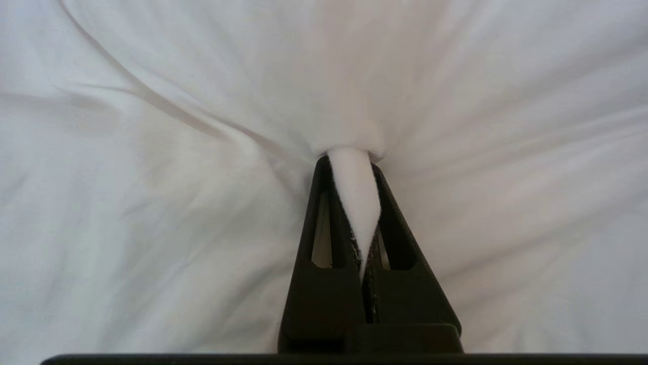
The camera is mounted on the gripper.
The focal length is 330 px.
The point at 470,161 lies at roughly 0.135 meters from the camera.
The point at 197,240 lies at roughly 0.143 meters from the camera.
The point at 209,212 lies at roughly 0.147 meters from the camera.
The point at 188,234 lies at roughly 0.144 meters from the camera.
